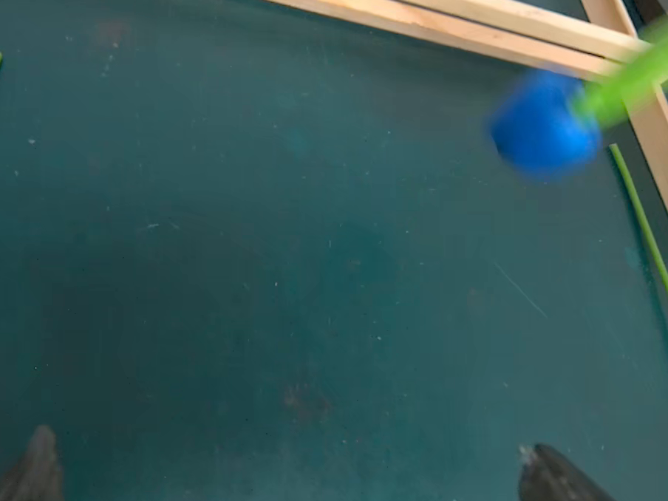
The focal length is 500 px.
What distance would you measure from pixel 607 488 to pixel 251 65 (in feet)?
0.894

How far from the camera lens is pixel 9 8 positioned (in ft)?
0.688

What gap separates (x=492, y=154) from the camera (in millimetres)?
318

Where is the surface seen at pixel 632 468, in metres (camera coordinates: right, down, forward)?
(0.154, 0.103, 0.285)

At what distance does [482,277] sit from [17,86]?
247mm

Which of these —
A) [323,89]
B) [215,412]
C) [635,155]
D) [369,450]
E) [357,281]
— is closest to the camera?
[215,412]

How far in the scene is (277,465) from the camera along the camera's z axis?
20.5 centimetres

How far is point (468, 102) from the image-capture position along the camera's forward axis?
1.064 ft

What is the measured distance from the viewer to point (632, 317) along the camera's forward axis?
0.324 meters

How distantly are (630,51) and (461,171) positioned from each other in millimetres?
168

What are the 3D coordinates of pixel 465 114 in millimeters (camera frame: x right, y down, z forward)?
(84, -83, 319)

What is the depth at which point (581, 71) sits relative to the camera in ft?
1.211

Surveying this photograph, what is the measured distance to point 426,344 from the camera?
0.253 m

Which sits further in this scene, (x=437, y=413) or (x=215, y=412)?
(x=437, y=413)

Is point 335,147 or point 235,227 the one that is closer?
point 235,227

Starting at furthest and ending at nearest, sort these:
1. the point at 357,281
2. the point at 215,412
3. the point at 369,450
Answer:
the point at 357,281, the point at 369,450, the point at 215,412

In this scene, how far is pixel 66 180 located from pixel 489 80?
0.274m

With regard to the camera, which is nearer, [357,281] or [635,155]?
[357,281]

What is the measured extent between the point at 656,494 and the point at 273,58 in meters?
0.296

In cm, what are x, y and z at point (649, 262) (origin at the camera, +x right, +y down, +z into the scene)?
(20.7, 0.5, 34.8)

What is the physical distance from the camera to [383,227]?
264 mm

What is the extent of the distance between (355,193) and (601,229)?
7.09 inches

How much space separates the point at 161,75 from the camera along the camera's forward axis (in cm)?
23.3
